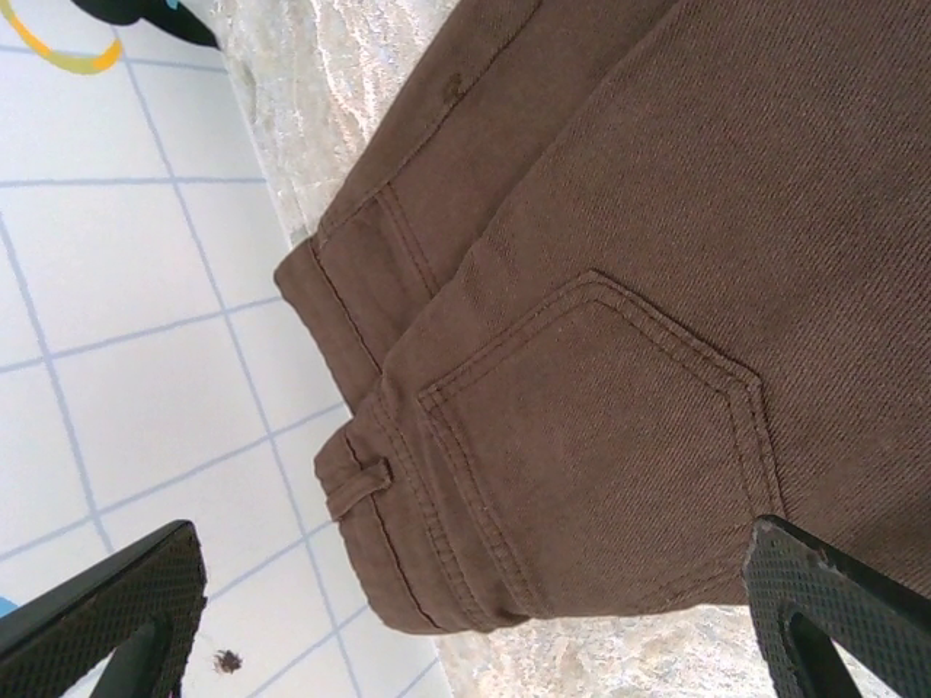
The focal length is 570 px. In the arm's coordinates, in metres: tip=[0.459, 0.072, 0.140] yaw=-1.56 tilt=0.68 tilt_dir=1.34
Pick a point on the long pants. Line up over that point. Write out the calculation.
Long pants: pixel (626, 246)
Spot straight below the gripper: (691, 371)
Gap right in the picture ~ -0.027 m
Gap up in the picture ~ 0.035 m
Picture right, in the arm's axes = (cos(yaw), sin(yaw)) = (cos(-1.56), sin(-1.56)) = (0.011, -1.000)
Picture up, in the arm's axes = (-sin(yaw), cos(yaw)) = (1.000, 0.011)
Move = gap right * picture right + gap up * picture up = -0.027 * (0.011, -1.000) + 0.035 * (1.000, 0.011) = (0.035, 0.027) m
Target = tip + move = (0.459, 0.072) + (0.035, 0.027) = (0.494, 0.099) m
Distance to move = sqrt(0.035**2 + 0.027**2) = 0.044 m
Already lined up (within 0.02 m)? 0.044 >= 0.02, so no
